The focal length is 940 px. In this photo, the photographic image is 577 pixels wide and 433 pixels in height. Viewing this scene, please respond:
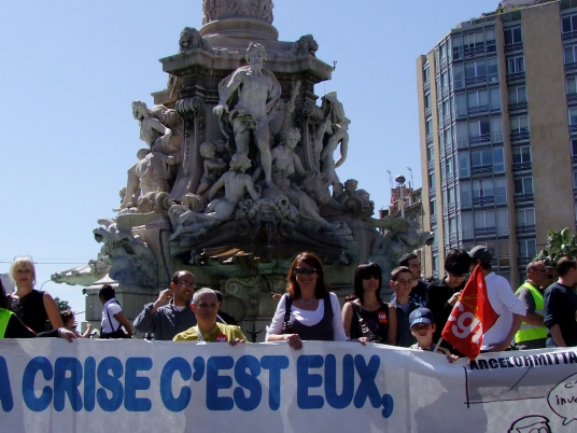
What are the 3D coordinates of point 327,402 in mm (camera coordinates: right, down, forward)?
(262, 1240, 6249)

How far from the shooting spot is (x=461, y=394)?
20.5ft

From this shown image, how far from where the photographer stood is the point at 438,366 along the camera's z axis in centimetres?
633

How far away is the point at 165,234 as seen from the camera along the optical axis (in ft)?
50.5

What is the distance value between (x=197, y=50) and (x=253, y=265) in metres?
4.23

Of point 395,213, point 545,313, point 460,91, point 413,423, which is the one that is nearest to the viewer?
point 413,423

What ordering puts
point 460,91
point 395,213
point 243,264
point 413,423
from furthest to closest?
1. point 460,91
2. point 395,213
3. point 243,264
4. point 413,423

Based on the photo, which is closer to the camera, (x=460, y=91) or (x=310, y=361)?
(x=310, y=361)

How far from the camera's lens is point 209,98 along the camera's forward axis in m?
16.7

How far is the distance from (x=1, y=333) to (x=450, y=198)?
60204mm

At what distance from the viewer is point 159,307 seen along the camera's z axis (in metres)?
8.15

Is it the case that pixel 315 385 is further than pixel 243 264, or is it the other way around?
pixel 243 264

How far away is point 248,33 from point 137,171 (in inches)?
132

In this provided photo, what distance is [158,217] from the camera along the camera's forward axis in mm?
15595

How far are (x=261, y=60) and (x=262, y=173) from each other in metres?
1.90

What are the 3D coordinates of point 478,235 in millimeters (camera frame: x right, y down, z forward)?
(12609, 1259, 62720)

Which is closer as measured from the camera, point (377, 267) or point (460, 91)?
point (377, 267)

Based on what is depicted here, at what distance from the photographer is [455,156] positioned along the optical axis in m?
64.3

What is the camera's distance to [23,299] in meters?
7.16

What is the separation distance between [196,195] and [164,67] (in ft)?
8.38

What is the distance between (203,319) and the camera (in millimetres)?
6616

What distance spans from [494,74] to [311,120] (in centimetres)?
4907

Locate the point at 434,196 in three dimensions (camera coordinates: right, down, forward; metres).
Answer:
(10.50, -1.43, 68.06)
